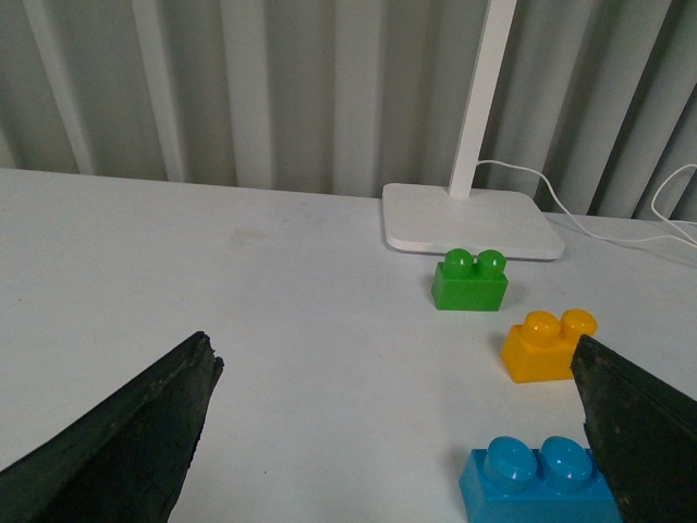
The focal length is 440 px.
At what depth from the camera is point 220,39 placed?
0.592 meters

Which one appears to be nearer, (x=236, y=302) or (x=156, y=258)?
(x=236, y=302)

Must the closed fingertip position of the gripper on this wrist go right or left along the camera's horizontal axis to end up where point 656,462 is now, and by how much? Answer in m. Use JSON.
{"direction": "right", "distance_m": 0.043}

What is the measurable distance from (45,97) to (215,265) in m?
0.431

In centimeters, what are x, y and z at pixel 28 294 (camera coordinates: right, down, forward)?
(-30.8, 2.6, 41.5)

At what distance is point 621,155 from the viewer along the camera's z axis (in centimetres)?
62.1

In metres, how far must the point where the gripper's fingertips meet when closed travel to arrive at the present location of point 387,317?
0.317

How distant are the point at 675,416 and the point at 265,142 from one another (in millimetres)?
632

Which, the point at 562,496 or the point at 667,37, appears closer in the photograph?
the point at 562,496

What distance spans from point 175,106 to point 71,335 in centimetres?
37.8

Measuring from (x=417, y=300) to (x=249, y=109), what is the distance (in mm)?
378

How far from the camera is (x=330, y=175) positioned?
70.1cm

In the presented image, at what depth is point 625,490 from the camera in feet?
0.270

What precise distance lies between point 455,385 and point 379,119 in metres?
0.402

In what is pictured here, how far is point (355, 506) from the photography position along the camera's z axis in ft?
0.869

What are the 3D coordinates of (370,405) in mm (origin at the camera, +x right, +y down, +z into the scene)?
(17, 105, 330)

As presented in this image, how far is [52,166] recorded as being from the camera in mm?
706

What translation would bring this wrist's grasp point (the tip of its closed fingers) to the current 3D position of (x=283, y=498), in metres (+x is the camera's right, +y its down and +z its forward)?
(-0.050, 0.124, 0.165)

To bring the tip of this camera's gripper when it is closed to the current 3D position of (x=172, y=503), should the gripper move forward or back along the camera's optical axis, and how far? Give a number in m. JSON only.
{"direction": "back", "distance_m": 0.018}

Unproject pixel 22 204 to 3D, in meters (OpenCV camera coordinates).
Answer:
(-0.428, -0.083, 0.565)

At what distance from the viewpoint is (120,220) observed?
54.3cm

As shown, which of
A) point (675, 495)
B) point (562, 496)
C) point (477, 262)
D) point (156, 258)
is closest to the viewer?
point (675, 495)

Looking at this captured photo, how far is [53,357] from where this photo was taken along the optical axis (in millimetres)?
351

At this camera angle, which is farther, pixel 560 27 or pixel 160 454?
pixel 560 27

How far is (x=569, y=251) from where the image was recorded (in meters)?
0.546

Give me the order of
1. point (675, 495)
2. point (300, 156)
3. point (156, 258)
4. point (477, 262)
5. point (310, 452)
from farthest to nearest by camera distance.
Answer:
point (300, 156) > point (156, 258) > point (477, 262) > point (310, 452) > point (675, 495)

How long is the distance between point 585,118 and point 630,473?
64.5cm
